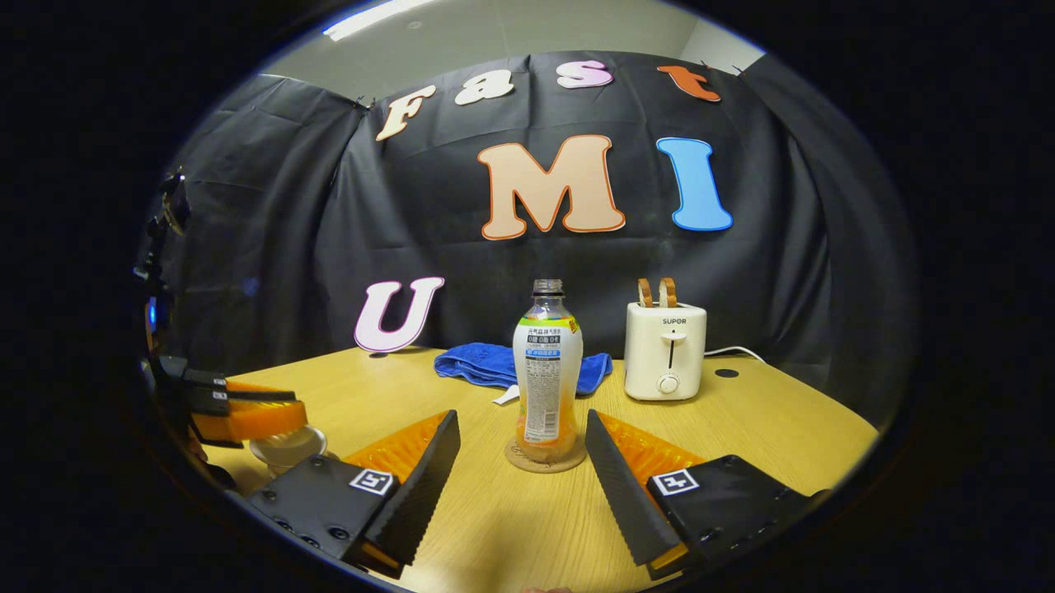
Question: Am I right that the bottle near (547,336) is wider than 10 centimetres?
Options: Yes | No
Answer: No

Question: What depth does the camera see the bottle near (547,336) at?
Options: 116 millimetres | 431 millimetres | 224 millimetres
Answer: 224 millimetres

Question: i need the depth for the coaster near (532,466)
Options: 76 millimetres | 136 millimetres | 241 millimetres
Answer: 241 millimetres

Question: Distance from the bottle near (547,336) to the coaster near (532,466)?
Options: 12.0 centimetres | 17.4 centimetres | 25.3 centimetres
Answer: 17.4 centimetres

